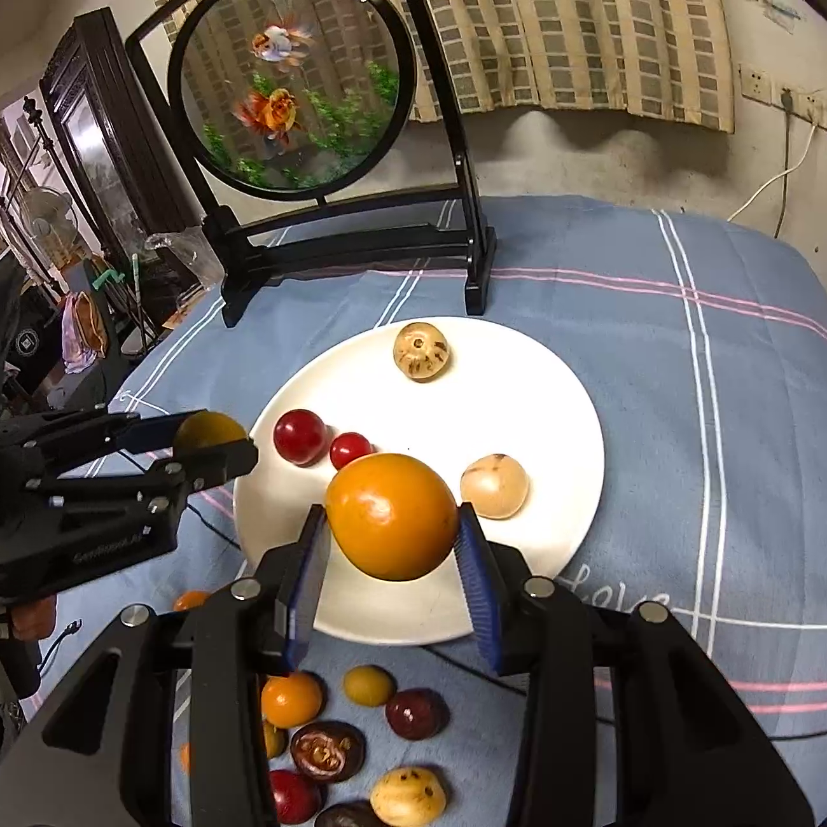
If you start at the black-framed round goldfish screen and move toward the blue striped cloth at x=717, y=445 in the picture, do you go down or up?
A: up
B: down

B

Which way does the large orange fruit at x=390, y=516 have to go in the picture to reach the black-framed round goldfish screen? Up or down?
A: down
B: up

B

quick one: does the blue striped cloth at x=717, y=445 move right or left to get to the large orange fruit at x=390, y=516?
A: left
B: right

A

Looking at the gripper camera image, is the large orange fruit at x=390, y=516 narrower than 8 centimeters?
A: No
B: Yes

B

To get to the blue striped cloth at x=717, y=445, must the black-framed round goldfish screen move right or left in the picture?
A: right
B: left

A

